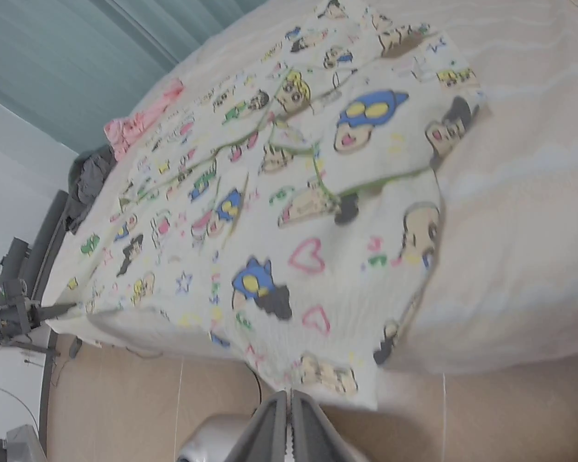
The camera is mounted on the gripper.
The z-distance from the camera to the spot at pixel (x=78, y=370) is 117.7 centimeters.
In the real scene, the spot at pixel (x=110, y=249) and the spot at pixel (x=403, y=334) are separated by 45.8 centimeters, point to point.
In camera coordinates, the spot at pixel (x=94, y=442) has a depth of 76.0 centimeters.
Of the spot at pixel (x=424, y=280) and the spot at pixel (x=324, y=305), the lower depth value goes to the spot at pixel (x=424, y=280).
The z-distance from the camera to the spot at pixel (x=403, y=334) is 13.4 centimeters.
The range from the camera to the spot at pixel (x=110, y=249) is 36.6 centimeters.
The distance separating the spot at pixel (x=94, y=442) and the spot at pixel (x=424, y=280) is roughly 174.7 centimeters.
The camera is separated from the spot at pixel (x=200, y=271) by 20.7 centimeters.
